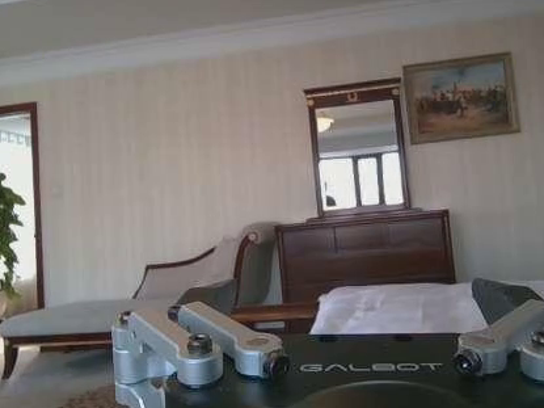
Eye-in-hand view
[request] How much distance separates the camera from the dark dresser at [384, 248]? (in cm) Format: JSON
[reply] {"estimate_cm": 333.3}
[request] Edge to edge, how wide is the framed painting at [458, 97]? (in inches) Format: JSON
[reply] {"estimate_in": 30.8}
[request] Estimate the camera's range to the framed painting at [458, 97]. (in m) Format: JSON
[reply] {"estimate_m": 3.783}
